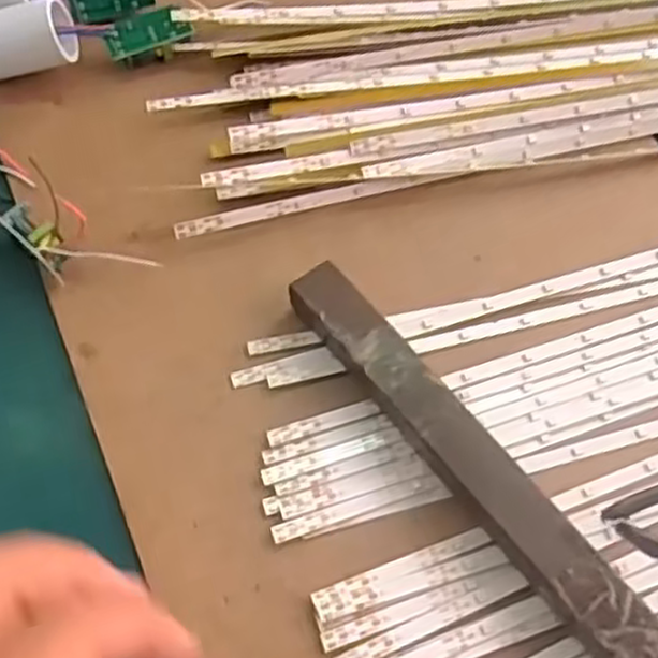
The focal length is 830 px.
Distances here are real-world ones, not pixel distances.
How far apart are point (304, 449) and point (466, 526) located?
0.062m

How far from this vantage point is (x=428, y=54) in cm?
36.9

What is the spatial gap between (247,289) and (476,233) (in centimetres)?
9.6

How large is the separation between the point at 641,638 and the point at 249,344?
16.3cm

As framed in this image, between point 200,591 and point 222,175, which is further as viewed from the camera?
point 222,175

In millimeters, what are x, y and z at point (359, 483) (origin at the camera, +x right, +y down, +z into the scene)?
(10, 54, 291)

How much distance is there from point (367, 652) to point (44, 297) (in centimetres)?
17.6

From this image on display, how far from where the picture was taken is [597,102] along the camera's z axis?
360 millimetres

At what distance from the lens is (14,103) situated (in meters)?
0.364

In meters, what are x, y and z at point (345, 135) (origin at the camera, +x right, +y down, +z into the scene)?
(0.007, -0.081, 0.345)

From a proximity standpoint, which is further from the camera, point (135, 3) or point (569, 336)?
point (135, 3)

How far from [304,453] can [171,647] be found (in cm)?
10.1

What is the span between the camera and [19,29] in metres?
0.356

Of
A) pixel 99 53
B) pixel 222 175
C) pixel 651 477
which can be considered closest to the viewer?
pixel 651 477

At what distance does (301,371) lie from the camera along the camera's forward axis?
1.014 ft

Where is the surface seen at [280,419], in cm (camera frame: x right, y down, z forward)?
(-1.7, 3.2, 30.0)

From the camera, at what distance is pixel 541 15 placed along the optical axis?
15.08 inches

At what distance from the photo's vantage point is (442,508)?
289 millimetres

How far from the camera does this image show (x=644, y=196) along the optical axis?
34.9 cm

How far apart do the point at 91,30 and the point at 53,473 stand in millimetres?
199

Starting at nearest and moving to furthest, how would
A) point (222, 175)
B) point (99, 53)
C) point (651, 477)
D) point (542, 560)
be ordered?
point (542, 560) → point (651, 477) → point (222, 175) → point (99, 53)

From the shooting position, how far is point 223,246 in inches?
12.85

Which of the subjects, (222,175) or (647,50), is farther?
(647,50)
